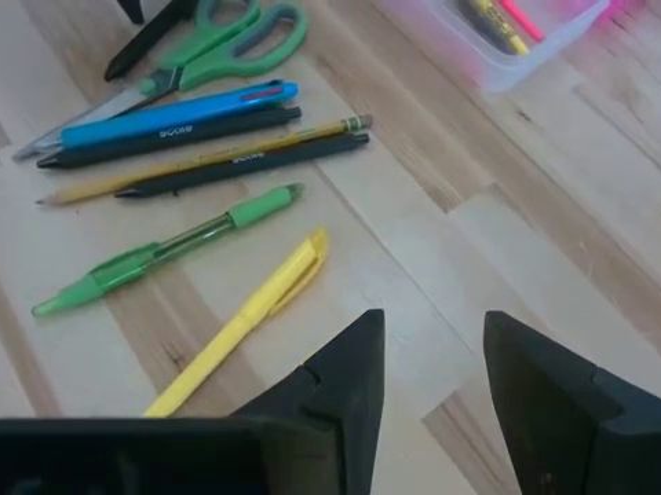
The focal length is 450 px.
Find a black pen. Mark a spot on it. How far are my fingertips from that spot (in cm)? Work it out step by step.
Where the fingertips would meet: at (436, 328), depth ≈ 10.9 cm
Black pen: at (241, 123), depth ≈ 26.7 cm
Forward = object depth - fingertip depth = 26.7 - 10.9 = 15.8 cm
Right of the fingertips ≈ -10.1 cm
Down from the fingertips ≈ -9.6 cm
Total distance = √(forward² + right² + down²) = √(15.8² + (-10.1)² + (-9.6)²) = 21.1 cm
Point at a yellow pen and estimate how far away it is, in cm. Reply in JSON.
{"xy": [296, 272], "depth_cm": 23.1}
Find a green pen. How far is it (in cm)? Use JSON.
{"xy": [124, 268], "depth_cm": 21.8}
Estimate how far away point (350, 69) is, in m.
0.309
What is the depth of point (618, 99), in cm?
34.0
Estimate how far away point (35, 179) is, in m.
0.239
